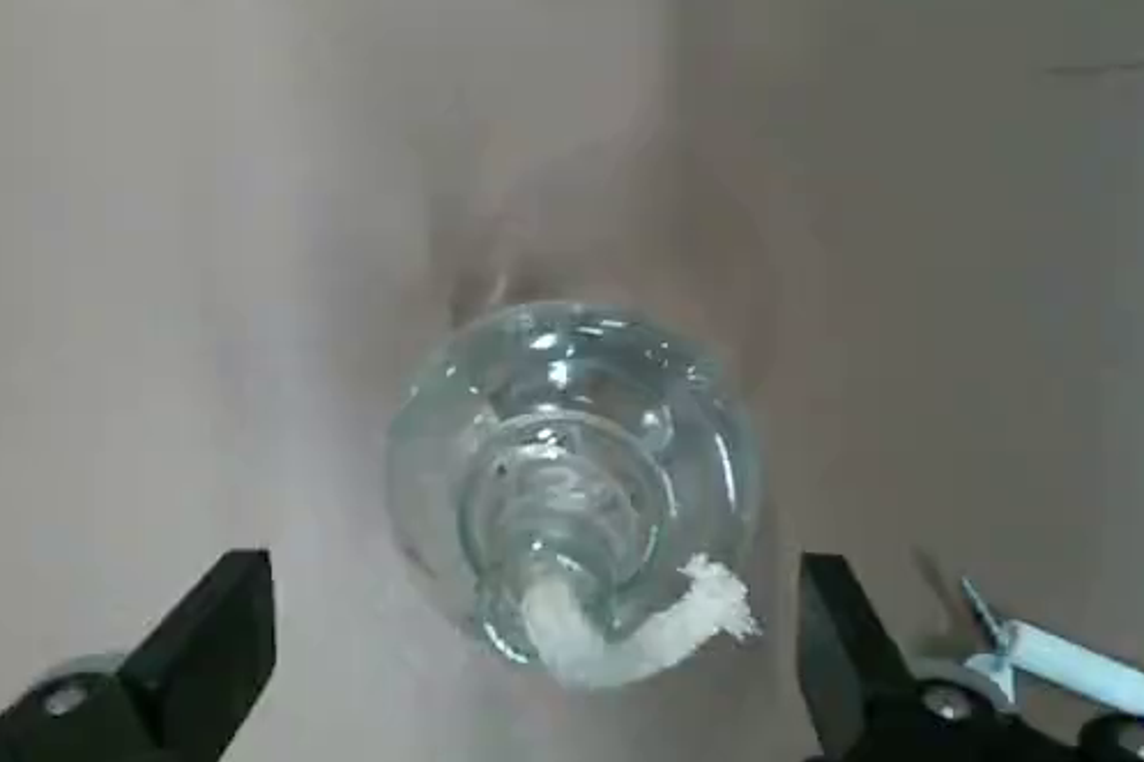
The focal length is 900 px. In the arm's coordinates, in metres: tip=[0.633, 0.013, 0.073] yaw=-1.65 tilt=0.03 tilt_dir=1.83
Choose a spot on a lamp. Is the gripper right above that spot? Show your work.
Lamp: at (574, 484)
Spot straight below the gripper: (549, 534)
Error right in the picture ~ 0.004 m
Error up in the picture ~ 0.004 m
Picture right, in the arm's axes = (cos(yaw), sin(yaw)) = (cos(-1.65), sin(-1.65)) = (-0.079, -0.997)
Picture up, in the arm's axes = (-sin(yaw), cos(yaw)) = (0.997, -0.079)
Move = error right * picture right + error up * picture up = 0.004 * (-0.079, -0.997) + 0.004 * (0.997, -0.079) = (0.004, -0.004) m
Target = tip + move = (0.633, 0.013) + (0.004, -0.004) = (0.637, 0.009) m
Length of the move = sqrt(0.004**2 + (-0.004)**2) = 0.006 m
Lined up (within 0.02 m)? 0.006 < 0.02, so yes
